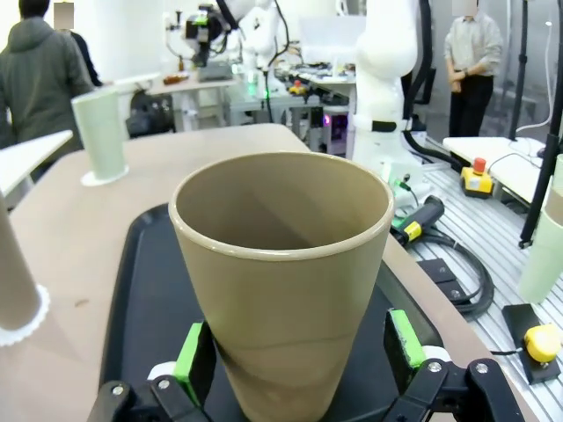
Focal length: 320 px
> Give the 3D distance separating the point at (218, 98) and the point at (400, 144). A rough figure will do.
165 cm
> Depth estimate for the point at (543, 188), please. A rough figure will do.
39 cm
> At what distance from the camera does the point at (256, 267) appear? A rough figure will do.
9 cm
